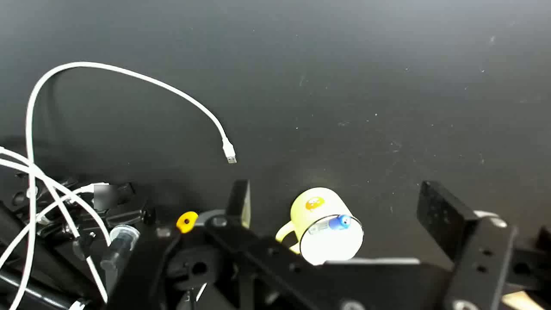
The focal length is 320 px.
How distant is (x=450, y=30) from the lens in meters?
0.44

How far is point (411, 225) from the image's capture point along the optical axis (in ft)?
1.91

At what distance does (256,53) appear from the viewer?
403 millimetres

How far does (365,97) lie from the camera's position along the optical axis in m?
0.46

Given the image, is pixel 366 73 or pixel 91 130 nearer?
pixel 91 130

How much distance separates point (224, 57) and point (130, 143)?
169mm

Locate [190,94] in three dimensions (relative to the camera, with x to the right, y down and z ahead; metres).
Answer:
(-0.112, -0.081, 0.410)

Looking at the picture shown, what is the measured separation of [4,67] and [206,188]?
0.28 meters

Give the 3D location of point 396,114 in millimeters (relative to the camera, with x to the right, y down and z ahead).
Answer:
(180, -63, 477)

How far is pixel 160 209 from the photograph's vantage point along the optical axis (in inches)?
18.58

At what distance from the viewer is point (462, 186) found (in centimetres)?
56.5

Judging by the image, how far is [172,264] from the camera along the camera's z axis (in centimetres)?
10.1

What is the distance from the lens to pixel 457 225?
0.13 meters

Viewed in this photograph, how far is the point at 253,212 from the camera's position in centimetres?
50.5

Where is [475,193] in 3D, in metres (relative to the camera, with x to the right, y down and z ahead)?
(0.364, 0.068, 0.579)

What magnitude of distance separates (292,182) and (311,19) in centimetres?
23.5

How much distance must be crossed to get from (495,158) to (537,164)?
0.322 feet

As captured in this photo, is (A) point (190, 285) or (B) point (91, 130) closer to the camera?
(A) point (190, 285)

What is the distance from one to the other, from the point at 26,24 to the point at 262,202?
1.199ft

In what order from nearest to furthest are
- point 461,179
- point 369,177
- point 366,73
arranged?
point 366,73 → point 369,177 → point 461,179

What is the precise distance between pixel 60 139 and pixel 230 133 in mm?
215

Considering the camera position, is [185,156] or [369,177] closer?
[185,156]

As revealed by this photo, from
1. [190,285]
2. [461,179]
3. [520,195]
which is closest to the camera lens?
[190,285]
